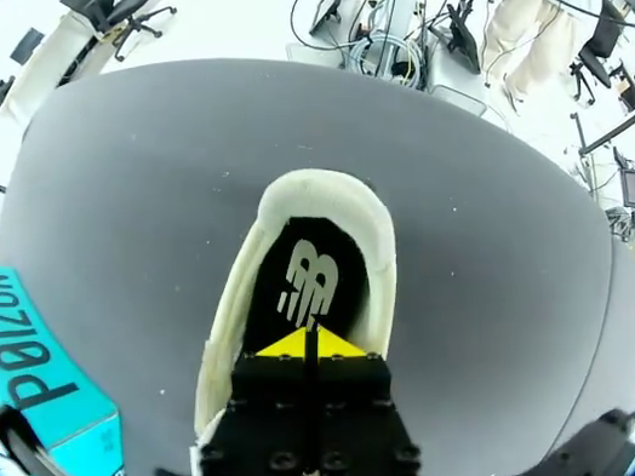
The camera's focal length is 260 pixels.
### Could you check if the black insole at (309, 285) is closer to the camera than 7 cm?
nope

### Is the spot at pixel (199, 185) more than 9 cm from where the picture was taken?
yep

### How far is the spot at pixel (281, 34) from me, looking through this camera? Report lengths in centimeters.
111.2

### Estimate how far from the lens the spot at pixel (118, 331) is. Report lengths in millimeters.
186

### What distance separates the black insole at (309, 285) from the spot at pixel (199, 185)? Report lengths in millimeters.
145

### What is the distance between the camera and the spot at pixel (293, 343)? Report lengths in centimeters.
9.3

